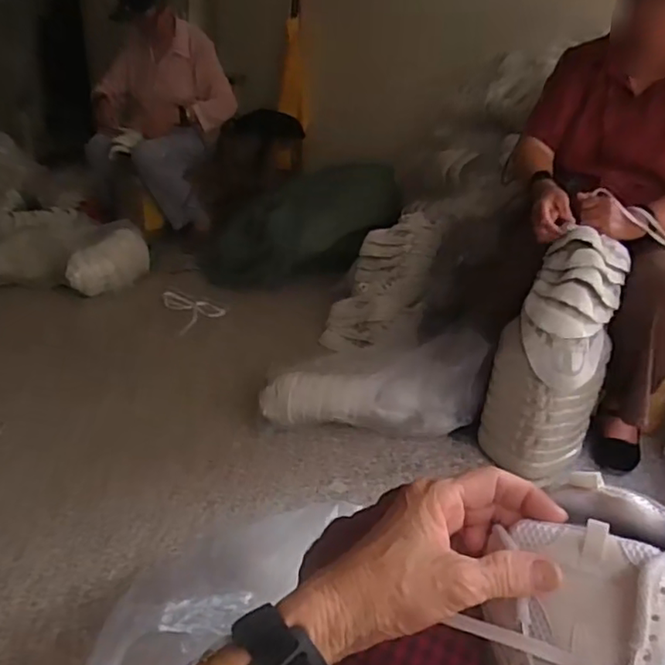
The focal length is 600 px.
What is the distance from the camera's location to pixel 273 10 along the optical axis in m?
2.624

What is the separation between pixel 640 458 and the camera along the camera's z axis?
1.281 meters

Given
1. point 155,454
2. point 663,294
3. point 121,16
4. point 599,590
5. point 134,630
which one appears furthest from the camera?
point 121,16

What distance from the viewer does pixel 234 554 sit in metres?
0.727

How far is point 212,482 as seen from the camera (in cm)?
117.0

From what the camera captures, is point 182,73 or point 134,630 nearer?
point 134,630

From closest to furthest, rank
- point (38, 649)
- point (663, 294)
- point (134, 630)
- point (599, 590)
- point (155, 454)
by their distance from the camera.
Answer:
point (599, 590) < point (134, 630) < point (38, 649) < point (663, 294) < point (155, 454)

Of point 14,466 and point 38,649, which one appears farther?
point 14,466

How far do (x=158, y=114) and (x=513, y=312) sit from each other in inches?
65.99

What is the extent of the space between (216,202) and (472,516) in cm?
224.7

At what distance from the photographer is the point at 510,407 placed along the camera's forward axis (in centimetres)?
118.6

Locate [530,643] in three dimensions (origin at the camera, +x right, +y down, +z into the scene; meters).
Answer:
(0.107, 0.168, 0.325)

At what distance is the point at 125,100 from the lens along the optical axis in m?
2.298

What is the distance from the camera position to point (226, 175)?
2.429m

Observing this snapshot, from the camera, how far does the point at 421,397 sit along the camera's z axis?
4.259 feet

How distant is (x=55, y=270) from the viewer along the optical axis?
1854mm

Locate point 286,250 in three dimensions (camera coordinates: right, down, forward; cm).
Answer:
(-15.0, -26.5, 196.3)

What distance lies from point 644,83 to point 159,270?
157.0 centimetres

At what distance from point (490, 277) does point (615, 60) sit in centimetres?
49.4

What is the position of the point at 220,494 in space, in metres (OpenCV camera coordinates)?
(-0.212, 0.307, 1.144)

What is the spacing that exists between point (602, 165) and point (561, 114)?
0.505 feet

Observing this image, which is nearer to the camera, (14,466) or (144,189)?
(14,466)

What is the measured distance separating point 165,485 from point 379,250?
0.912m
